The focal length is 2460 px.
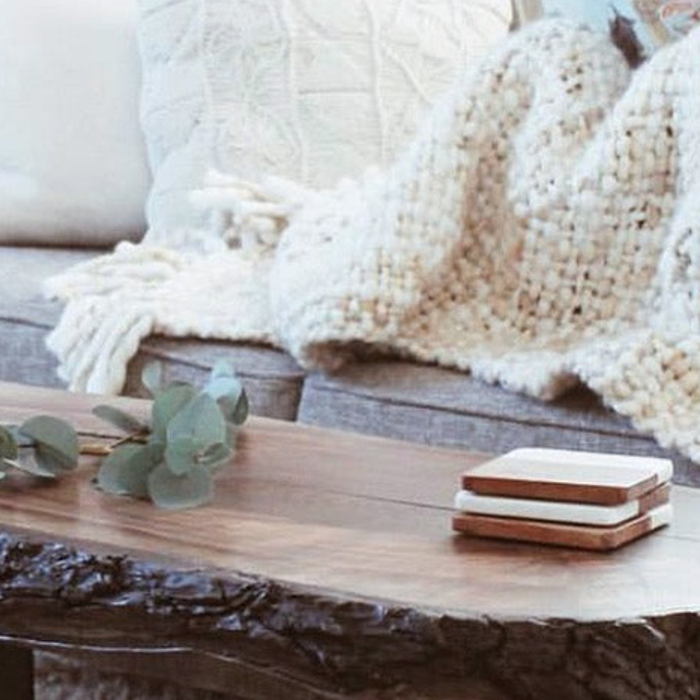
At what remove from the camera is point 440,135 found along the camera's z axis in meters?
2.40

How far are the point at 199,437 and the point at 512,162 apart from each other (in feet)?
2.90

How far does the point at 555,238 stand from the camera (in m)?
2.36

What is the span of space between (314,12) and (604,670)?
1584mm

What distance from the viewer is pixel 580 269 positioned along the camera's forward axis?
92.3 inches

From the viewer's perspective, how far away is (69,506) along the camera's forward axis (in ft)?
5.11

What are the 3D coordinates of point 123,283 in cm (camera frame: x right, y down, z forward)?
(-24, -7, 259)

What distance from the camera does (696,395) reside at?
7.10ft

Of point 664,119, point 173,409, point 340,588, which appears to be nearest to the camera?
point 340,588

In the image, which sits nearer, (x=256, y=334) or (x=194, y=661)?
(x=194, y=661)

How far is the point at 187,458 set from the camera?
1.57m

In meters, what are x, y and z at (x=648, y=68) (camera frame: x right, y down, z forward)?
(0.28, -0.26, 2.30)

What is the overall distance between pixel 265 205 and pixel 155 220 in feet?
0.59

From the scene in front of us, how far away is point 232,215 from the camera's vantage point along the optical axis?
2693mm

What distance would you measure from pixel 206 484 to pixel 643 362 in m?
0.69

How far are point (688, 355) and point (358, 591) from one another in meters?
0.88

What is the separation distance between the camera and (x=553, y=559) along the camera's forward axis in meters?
1.45

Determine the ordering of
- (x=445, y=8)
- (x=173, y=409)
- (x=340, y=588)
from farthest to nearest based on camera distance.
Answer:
(x=445, y=8) > (x=173, y=409) > (x=340, y=588)

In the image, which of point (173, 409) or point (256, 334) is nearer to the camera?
point (173, 409)

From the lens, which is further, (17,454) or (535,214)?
(535,214)

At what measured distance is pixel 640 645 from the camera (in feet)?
4.31

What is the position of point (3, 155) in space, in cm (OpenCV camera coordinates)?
(-41, -23, 288)

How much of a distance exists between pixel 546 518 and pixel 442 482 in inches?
7.0
